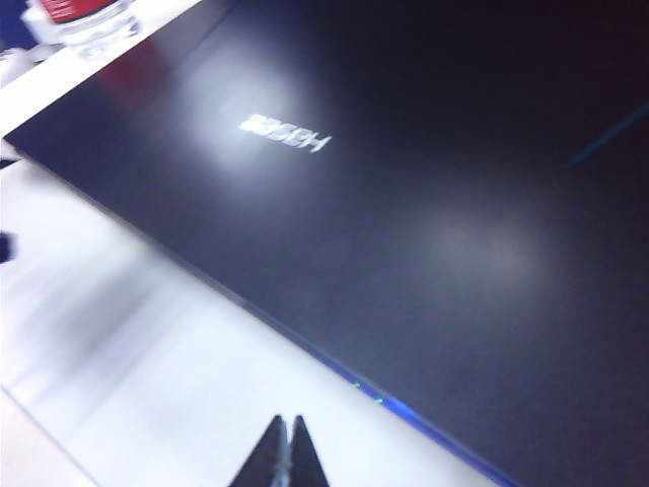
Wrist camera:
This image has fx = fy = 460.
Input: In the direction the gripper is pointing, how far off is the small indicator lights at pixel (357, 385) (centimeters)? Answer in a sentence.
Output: Along the tool axis, the small indicator lights at pixel (357, 385) sits beyond the tool tip by 3.4 centimeters.
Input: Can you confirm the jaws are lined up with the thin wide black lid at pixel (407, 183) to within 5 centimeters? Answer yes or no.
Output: Yes.
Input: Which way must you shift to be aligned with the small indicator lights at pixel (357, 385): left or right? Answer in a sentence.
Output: For alignment with the small indicator lights at pixel (357, 385), the direction of travel is right.
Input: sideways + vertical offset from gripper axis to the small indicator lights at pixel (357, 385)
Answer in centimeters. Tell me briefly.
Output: The gripper should go 1.6 centimeters right and 2.7 centimeters down.
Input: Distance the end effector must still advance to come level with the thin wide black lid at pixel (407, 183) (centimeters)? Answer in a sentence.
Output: The forward distance from the fingertips along the gripper's pointing direction to the thin wide black lid at pixel (407, 183) is 10.3 centimeters.
